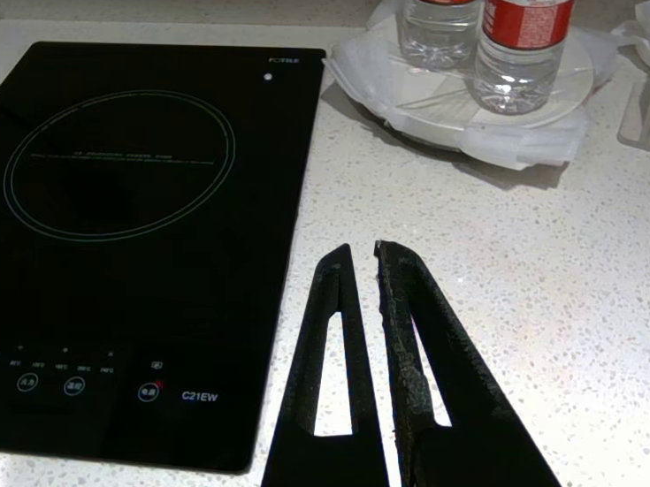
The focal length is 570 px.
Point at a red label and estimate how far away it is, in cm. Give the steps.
Position in the image: (528, 28)
Opposite edges: (483, 20), (568, 25)
Size in the image = √((568 − 483)² + (25 − 20)²) = 85 px
Actual size ≈ 5.9 cm
Distance = focal length × actual size ÷ size in the image = 570 × 5.9 ÷ 85 = 39.6 cm
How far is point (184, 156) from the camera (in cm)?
47.4
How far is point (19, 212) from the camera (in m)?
0.440
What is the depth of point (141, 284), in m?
0.394
